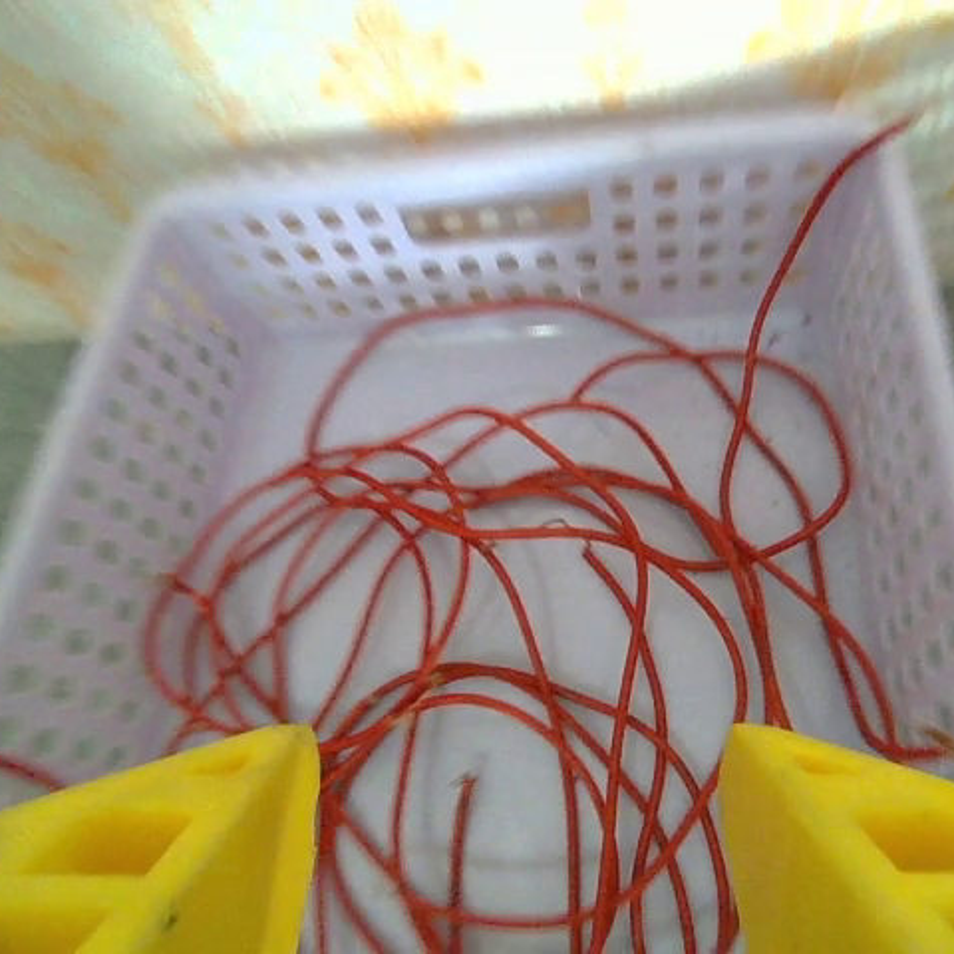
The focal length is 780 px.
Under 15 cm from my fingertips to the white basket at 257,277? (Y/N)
N
